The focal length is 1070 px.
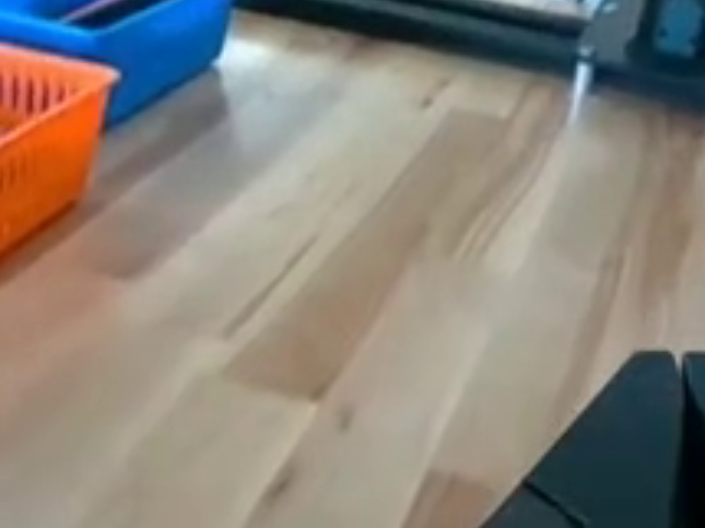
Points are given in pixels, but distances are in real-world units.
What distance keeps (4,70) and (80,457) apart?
207mm

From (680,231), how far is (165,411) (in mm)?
261

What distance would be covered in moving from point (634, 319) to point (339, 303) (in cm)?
12.1

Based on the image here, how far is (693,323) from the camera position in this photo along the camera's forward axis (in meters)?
0.431

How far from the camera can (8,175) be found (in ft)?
1.404

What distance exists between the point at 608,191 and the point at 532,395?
0.187 m

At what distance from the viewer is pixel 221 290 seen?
1.443 ft

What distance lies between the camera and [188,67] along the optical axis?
2.029 ft

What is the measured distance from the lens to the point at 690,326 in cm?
42.8

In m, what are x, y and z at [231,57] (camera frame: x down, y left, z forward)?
(-0.124, 0.069, 0.665)

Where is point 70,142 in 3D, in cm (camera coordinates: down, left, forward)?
(-5.0, 11.0, 46.3)

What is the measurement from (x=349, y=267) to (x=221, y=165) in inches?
4.23

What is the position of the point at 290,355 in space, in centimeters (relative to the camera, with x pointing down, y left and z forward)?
(3.3, 2.0, 40.4)

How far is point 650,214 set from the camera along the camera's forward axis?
518 mm

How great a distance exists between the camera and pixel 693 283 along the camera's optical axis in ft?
1.513

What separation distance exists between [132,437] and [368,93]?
1.043ft

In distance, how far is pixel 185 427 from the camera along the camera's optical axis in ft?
1.199

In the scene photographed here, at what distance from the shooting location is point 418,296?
44.1cm
